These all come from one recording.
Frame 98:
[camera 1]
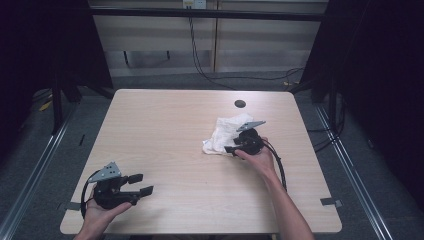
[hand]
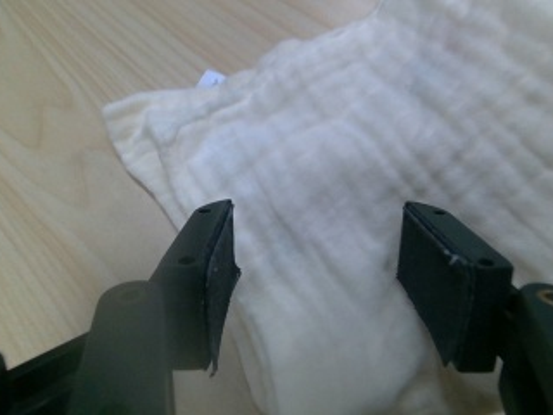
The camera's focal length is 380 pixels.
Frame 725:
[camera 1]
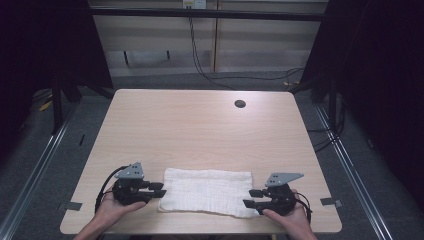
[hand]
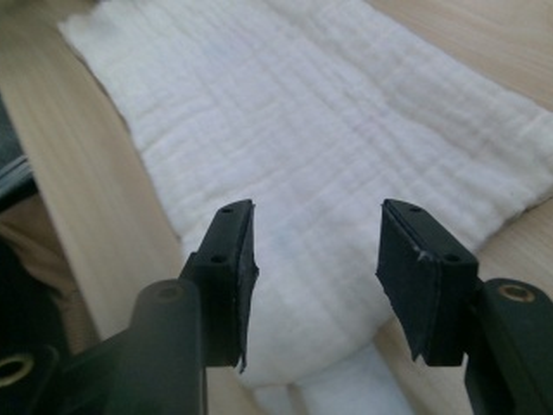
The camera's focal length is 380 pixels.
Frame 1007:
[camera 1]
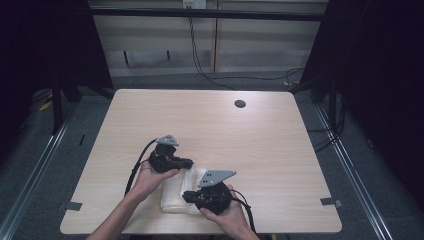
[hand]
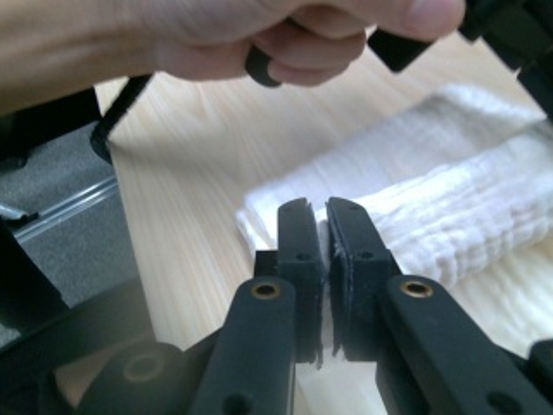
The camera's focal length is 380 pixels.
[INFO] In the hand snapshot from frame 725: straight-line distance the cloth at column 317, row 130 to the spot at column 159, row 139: 8.3 cm
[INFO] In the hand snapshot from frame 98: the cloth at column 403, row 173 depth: 10.5 cm
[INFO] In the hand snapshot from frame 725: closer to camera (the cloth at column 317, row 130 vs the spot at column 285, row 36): The cloth at column 317, row 130
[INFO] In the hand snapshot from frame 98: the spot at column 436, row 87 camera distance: 12.6 cm
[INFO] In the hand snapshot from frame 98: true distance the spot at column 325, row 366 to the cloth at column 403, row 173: 5.5 cm
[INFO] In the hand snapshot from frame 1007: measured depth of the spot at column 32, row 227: 127.9 cm
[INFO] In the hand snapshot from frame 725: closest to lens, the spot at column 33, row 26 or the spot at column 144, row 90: The spot at column 144, row 90
